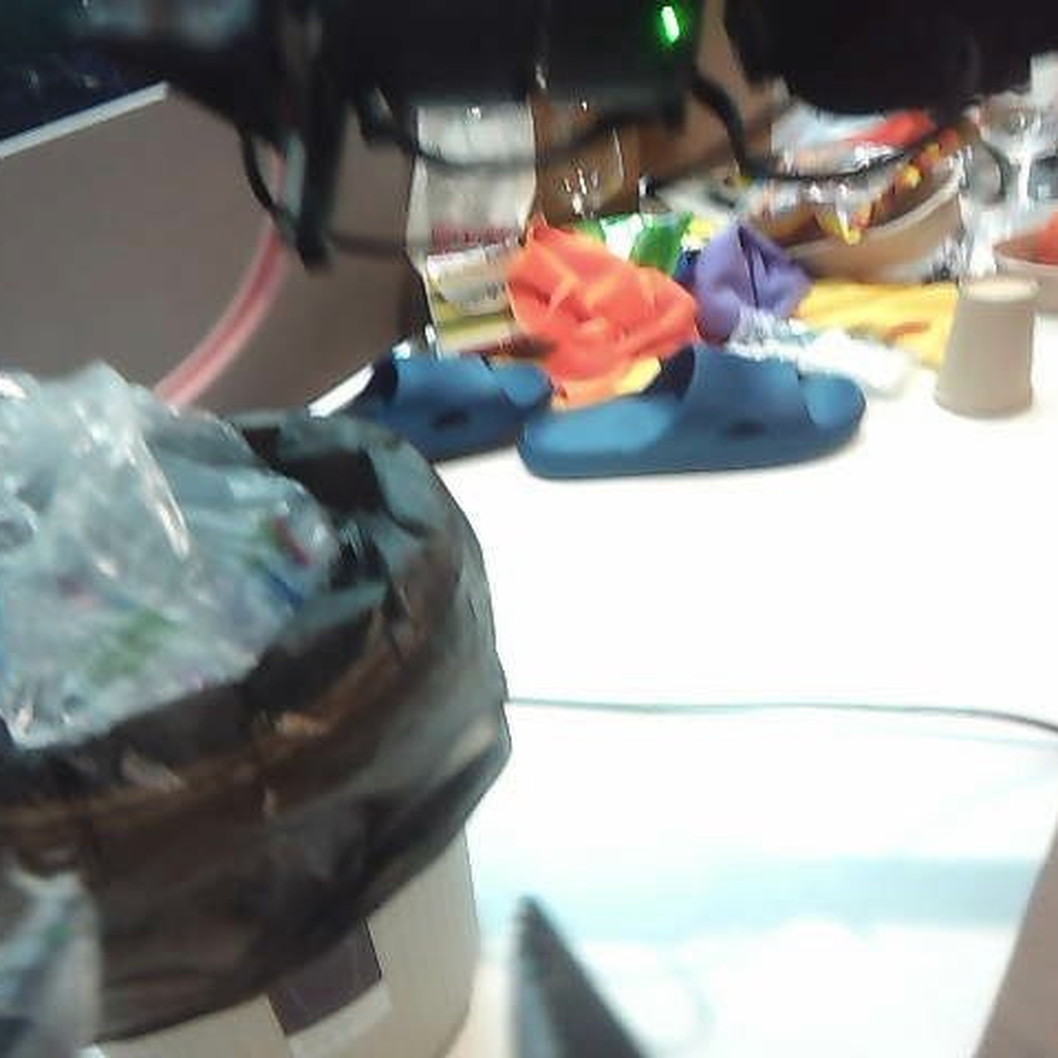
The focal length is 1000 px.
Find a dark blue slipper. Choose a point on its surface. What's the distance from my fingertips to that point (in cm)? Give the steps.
Where the fingertips would meet: pixel (295, 933), depth: about 9.5 cm
Dark blue slipper: pixel (719, 408), depth: about 79.9 cm
Ahead = object depth - fingertip depth = 79.9 - 9.5 = 70.4 cm
Right of the fingertips: about 26.9 cm
Down from the fingertips: about -13.6 cm
Total distance = sqrt(ahead^2 + right^2 + down^2) = sqrt(70.4^2 + 26.9^2 + (-13.6)^2) = 76.6 cm
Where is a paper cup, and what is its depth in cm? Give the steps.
Pixel: (984, 375)
Opposite edges: (981, 416), (990, 277)
Apparent size = sqrt((990 - 981)^2 + (416 - 277)^2) = 139 px
Real size: about 10.7 cm
Distance from the camera = focal length * real size / apparent size = 1000 * 10.7 / 139 = 77.0 cm
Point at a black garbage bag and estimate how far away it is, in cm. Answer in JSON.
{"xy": [234, 825], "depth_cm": 28.6}
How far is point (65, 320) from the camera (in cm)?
76.7
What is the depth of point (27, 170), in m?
0.71
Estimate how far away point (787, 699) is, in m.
0.60
